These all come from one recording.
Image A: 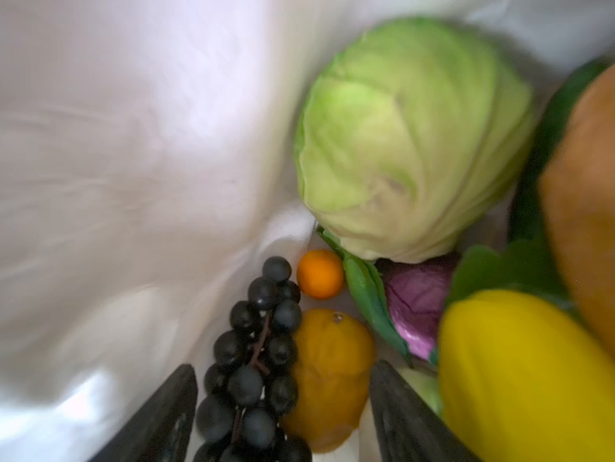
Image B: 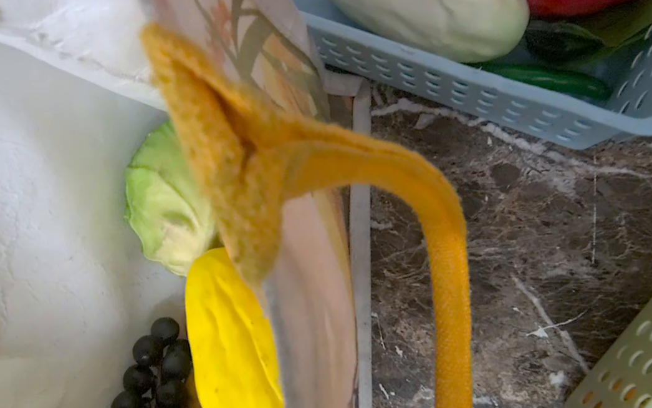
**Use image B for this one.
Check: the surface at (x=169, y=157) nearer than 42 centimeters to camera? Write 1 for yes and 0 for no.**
1

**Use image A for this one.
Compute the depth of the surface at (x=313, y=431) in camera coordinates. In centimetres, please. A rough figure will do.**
14 centimeters.

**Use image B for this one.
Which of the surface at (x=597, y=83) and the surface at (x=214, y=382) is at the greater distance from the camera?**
The surface at (x=597, y=83).

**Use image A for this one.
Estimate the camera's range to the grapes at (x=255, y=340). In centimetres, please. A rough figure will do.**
15 centimeters.

